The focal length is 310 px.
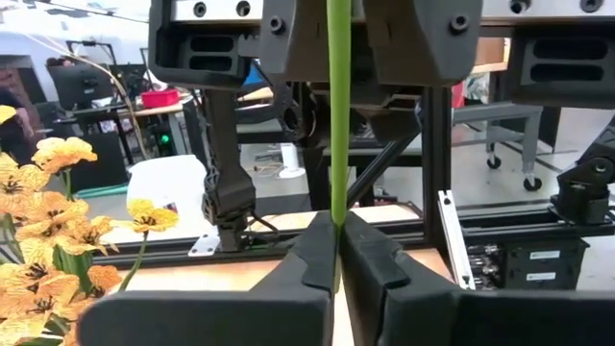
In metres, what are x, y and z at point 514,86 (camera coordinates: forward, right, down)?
(0.117, 0.078, -0.034)

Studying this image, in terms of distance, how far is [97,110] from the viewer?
3.735m

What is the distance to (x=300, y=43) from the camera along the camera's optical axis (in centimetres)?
9.1

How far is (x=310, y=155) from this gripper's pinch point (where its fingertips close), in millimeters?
902

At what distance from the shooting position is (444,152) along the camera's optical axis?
1.635 ft

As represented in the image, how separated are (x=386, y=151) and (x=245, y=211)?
0.903 feet

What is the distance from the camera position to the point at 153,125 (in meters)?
3.921

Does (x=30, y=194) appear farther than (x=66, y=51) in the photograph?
No

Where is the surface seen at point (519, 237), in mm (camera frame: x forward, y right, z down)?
(526, 356, 105)

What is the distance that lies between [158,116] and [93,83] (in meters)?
0.904

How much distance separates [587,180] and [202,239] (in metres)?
0.692

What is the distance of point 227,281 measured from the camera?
532 millimetres

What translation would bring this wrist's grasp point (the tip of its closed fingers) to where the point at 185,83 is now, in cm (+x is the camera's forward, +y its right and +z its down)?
(3.7, -6.9, -6.3)

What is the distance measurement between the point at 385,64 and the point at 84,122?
4576 millimetres

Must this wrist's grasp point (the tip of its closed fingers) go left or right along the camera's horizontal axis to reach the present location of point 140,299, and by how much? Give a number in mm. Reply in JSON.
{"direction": "left", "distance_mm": 29}

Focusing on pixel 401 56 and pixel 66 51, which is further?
pixel 66 51

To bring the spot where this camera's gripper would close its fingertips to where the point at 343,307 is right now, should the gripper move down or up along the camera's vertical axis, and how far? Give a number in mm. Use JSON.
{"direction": "down", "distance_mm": 164}

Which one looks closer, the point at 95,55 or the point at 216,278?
the point at 216,278

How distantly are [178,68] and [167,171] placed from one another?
2.341m

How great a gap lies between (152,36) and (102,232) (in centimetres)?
13.9

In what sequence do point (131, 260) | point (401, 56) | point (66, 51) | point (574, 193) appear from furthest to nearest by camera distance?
point (66, 51) > point (131, 260) > point (574, 193) > point (401, 56)

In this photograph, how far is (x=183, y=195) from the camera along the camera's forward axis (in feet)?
7.374

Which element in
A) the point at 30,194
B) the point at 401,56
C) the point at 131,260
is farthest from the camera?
the point at 131,260

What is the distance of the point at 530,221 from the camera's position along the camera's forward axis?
56.6 centimetres

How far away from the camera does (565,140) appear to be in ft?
10.090

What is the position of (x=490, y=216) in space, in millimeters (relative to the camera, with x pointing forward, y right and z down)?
(581, 338, 75)

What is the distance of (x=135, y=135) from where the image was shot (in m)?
3.929
